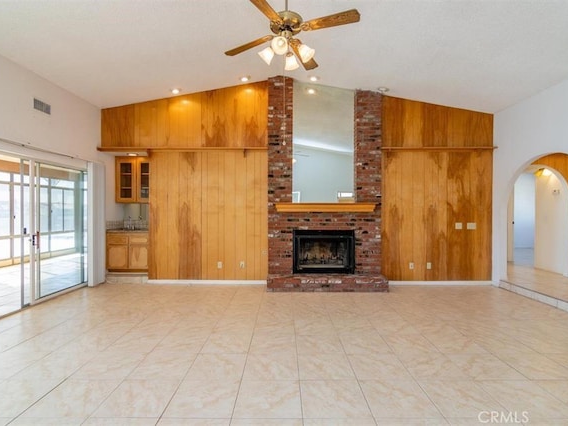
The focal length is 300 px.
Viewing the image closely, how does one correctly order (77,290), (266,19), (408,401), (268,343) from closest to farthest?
1. (408,401)
2. (268,343)
3. (266,19)
4. (77,290)

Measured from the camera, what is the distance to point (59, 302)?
4572mm

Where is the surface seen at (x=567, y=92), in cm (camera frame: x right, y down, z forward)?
(387, -164, 403)

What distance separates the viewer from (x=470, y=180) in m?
5.56

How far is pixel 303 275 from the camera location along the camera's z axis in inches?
207

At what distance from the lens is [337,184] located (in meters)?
5.50

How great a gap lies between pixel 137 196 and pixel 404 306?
526 centimetres

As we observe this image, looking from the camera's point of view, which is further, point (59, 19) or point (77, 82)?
point (77, 82)

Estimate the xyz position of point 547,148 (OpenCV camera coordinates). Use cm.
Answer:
(392, -96, 440)

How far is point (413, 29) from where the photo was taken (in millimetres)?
3589

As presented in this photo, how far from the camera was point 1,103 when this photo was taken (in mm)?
3710

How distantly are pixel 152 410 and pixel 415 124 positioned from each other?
5659mm

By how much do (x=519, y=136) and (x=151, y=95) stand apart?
6354 millimetres

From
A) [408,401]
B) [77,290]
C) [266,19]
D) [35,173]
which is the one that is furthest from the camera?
[77,290]

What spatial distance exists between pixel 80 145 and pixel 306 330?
472cm

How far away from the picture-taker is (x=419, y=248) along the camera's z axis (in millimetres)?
5572

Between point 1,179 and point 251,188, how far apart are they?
618 centimetres

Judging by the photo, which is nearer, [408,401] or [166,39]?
[408,401]

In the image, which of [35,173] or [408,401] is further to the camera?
[35,173]

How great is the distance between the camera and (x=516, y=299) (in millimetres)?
4615

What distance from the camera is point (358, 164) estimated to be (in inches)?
215

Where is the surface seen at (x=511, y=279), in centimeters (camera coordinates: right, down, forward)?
(421, 123, 549)

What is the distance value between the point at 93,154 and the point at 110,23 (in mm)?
2739
